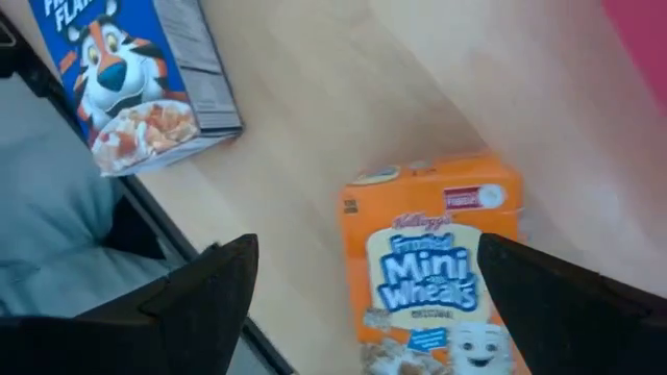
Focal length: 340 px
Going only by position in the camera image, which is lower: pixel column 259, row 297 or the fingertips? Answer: In the camera image, pixel column 259, row 297 appears lower than the fingertips.
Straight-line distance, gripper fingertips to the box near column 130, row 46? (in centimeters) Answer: The gap between the jaw tips and the box near column 130, row 46 is about 15.6 cm.
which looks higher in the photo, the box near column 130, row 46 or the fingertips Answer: In the photo, the box near column 130, row 46 appears higher than the fingertips.
